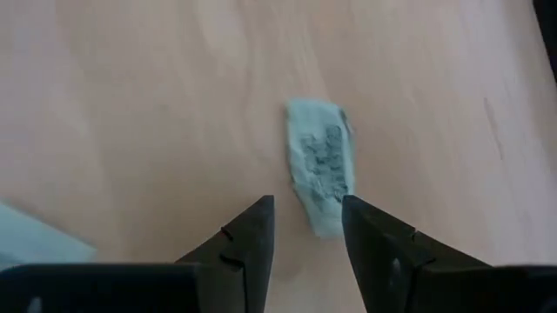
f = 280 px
Prompt: How far should you strafe to line up with the sachet seen at (321, 163)? (Unit: inches)
Response: right: 0.3

Prompt: Am I supposed to move up or down in my camera frame to point at the sachet seen at (321, 163)?
Response: up

